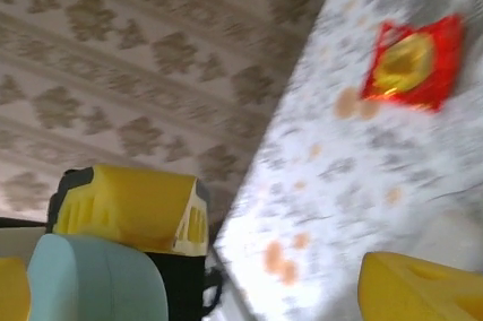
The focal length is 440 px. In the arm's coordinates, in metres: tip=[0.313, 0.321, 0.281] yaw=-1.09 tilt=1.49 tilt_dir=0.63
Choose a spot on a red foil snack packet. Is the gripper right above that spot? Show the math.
Red foil snack packet: at (415, 66)
Spot straight below the gripper: right of the picture
Gap right in the picture ~ -0.005 m
Gap up in the picture ~ 0.291 m
Picture right, in the arm's axes = (cos(yaw), sin(yaw)) = (cos(-1.09), sin(-1.09)) = (0.462, -0.887)
Picture up, in the arm's axes = (-sin(yaw), cos(yaw)) = (0.887, 0.462)
Move = gap right * picture right + gap up * picture up = -0.005 * (0.462, -0.887) + 0.291 * (0.887, 0.462) = (0.256, 0.139) m
New position = tip + move = (0.313, 0.321) + (0.256, 0.139) = (0.569, 0.460) m
Length of the move = sqrt(0.256**2 + 0.139**2) = 0.291 m
Lined up (within 0.02 m)? 0.291 >= 0.02, so no
